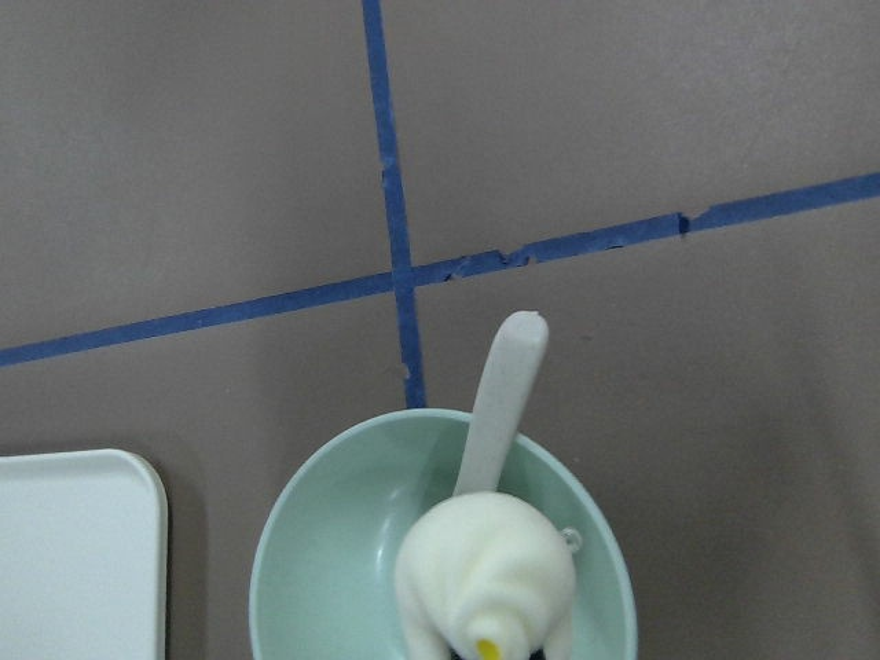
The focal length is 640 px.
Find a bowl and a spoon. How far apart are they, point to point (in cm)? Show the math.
Bowl: pixel (304, 550), depth ≈ 24.7 cm
Spoon: pixel (501, 391), depth ≈ 22.5 cm
Offset in the image plane ≈ 9.8 cm
Depth offset = 24.7 − 22.5 = 2.2 cm
Distance = √(offset in the image plane² + depth offset²) = √(9.8² + 2.2²) = 10.0 cm
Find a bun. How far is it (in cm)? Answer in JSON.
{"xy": [486, 567], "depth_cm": 17.8}
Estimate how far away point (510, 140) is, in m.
0.295
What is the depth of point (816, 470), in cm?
23.5
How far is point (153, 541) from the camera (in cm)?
31.1
